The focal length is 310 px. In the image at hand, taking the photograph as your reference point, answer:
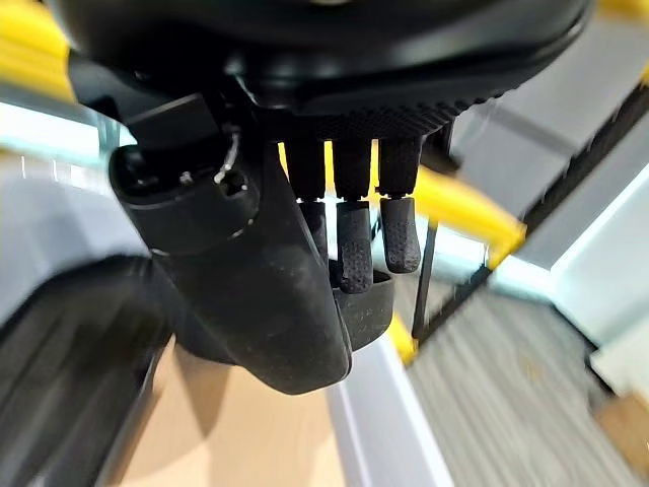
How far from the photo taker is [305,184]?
0.431 ft

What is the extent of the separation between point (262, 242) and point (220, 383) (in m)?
0.255

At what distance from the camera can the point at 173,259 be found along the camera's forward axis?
60 millimetres

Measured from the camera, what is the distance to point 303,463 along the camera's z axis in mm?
240

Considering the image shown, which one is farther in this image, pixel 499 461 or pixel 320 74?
pixel 499 461

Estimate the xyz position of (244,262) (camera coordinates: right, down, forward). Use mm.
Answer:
(-17, 2, 65)

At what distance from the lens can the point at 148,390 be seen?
245 millimetres

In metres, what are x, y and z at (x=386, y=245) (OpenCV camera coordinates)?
(0.028, -0.003, 0.136)

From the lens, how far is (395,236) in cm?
13.5

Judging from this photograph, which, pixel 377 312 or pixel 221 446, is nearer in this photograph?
pixel 377 312

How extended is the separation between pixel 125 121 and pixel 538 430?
1.393m

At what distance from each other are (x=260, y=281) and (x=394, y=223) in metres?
0.083

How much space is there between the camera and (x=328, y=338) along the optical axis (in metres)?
0.096

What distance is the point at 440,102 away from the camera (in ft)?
0.203

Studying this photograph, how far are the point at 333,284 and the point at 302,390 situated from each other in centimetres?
4.4

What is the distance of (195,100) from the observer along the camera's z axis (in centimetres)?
5.0

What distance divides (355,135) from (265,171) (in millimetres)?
28

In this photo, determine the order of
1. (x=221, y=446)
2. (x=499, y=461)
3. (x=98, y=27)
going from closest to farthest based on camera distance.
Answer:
(x=98, y=27), (x=221, y=446), (x=499, y=461)

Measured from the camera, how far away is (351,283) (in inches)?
5.06

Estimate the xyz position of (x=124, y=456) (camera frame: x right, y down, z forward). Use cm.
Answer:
(-13.7, 14.0, 20.6)

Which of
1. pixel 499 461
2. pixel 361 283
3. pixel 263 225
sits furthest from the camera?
pixel 499 461

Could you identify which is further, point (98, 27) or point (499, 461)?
point (499, 461)

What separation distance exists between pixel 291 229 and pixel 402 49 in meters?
0.039
